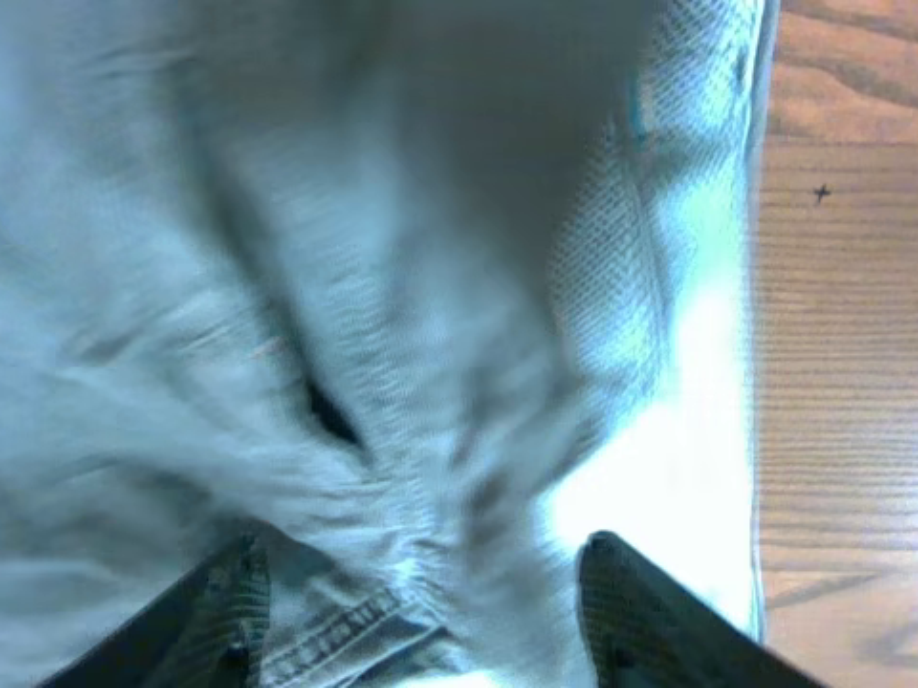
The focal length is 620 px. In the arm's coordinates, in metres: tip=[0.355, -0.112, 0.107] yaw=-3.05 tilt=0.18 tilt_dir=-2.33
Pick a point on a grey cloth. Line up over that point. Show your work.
Grey cloth: at (178, 207)
Spot straight below the gripper: (378, 328)
Error right in the image ~ -0.059 m
Error up in the image ~ 0.041 m
Image right, in the arm's axes = (cos(yaw), sin(yaw)) = (cos(-3.05), sin(-3.05)) = (-0.996, -0.091)
Image up, in the arm's axes = (-sin(yaw), cos(yaw)) = (0.091, -0.996)
Move = error right * image right + error up * image up = -0.059 * (-0.996, -0.091) + 0.041 * (0.091, -0.996) = (0.062, -0.035) m
New position = tip + move = (0.355, -0.112) + (0.062, -0.035) = (0.417, -0.147) m
Distance to move = sqrt(0.062**2 + (-0.035)**2) = 0.071 m
Lined up before the move (within 0.02 m)? 0.071 >= 0.02, so no
